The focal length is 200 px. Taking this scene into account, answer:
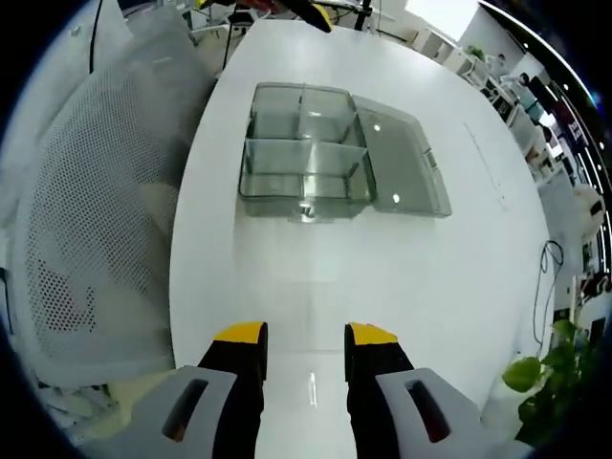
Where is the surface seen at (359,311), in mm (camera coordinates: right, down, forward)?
(51, 75, 181)

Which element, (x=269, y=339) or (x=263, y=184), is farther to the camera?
(x=263, y=184)

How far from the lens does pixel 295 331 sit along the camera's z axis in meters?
0.17

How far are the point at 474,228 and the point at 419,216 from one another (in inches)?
5.11

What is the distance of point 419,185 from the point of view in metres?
0.21

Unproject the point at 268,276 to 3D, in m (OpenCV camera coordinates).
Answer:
(-0.035, 0.039, 0.178)

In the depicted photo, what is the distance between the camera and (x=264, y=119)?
0.23m

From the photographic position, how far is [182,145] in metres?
0.21

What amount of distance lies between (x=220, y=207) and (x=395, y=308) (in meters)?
0.21

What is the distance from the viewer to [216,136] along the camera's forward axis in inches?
8.33

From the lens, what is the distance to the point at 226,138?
0.697 ft

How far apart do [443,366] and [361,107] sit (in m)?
0.35

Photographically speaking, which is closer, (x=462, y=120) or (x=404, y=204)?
(x=404, y=204)

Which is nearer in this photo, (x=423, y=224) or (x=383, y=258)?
(x=383, y=258)

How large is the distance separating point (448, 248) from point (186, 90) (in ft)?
1.43

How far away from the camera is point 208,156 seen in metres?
0.20

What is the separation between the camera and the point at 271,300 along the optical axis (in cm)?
17.2
